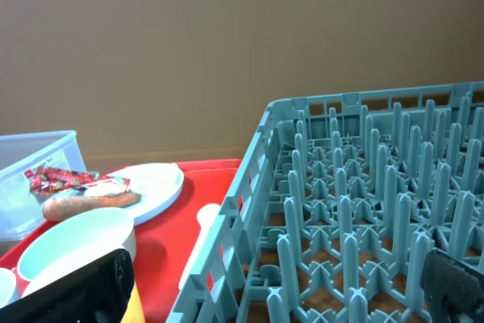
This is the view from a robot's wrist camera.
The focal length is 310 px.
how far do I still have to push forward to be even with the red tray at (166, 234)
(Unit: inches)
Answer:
About 10.0 inches.
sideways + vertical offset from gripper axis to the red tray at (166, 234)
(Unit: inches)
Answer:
Left: 6.0 inches, down: 7.8 inches.
